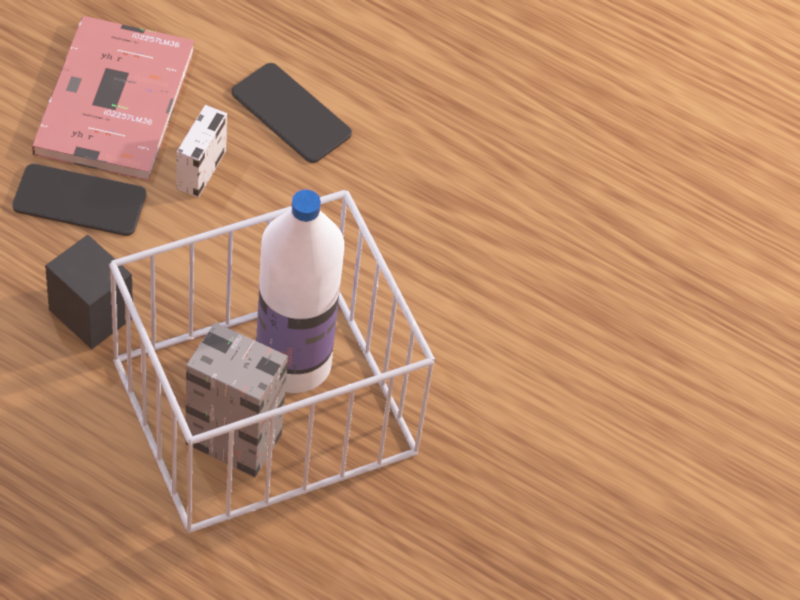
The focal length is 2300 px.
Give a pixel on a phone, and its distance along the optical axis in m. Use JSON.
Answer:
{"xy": [79, 199], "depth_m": 2.736}

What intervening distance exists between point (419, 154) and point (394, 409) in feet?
1.219

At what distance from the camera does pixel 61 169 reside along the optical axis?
108.59 inches

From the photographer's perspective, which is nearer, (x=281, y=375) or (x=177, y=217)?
(x=281, y=375)

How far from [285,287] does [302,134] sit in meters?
0.414

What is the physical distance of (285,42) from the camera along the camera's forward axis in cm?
290.5

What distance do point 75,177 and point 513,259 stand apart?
1.746 ft

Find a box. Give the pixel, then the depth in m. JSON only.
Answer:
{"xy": [234, 395], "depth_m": 2.435}

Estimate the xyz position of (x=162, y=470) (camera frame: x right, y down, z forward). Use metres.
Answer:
(-0.262, 0.188, 2.543)

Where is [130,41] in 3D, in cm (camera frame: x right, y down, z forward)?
(-33.5, -32.1, 286.1)

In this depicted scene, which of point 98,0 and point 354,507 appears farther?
point 98,0

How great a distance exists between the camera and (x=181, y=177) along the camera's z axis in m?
2.741

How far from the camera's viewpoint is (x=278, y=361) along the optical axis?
2446 mm

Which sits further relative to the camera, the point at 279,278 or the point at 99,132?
the point at 99,132

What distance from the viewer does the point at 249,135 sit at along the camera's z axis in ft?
9.250

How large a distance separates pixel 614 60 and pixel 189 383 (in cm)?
79.1

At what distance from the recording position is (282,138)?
2.815 m

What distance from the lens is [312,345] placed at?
254.5 centimetres

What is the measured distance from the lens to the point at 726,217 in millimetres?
2809
